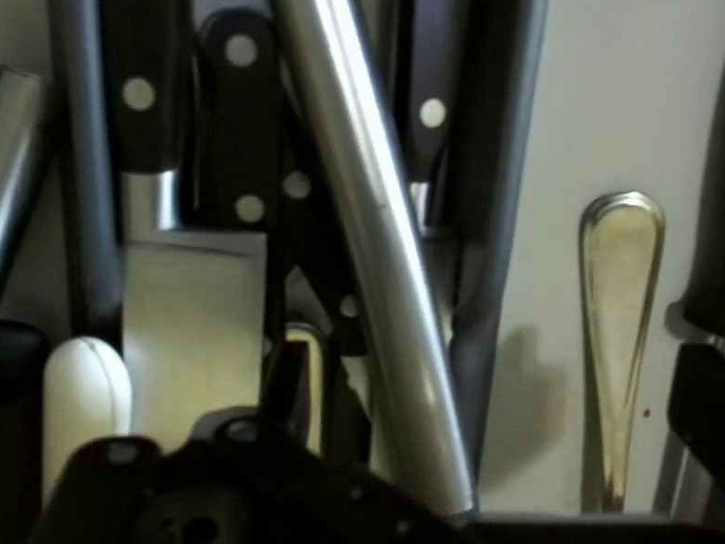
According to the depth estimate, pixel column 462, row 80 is 7.7 inches from the camera.
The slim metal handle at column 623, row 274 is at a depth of 8.7 inches.
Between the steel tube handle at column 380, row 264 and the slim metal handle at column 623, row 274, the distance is 3.5 inches.
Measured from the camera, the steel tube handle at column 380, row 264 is 7.2 inches away.
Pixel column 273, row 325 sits 7.5 inches from the camera.
